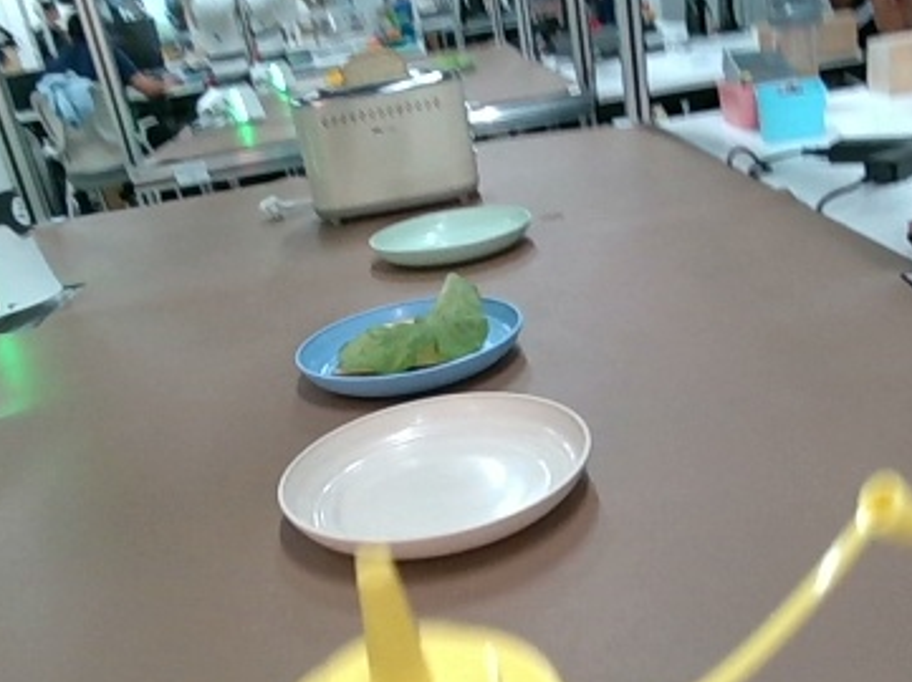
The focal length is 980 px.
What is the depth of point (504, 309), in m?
0.880
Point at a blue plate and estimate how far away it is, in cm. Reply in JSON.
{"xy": [319, 354], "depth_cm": 85.9}
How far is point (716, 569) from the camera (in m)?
0.504
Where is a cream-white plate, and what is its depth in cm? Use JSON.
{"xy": [433, 476], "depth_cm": 63.6}
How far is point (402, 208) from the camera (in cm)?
143.1
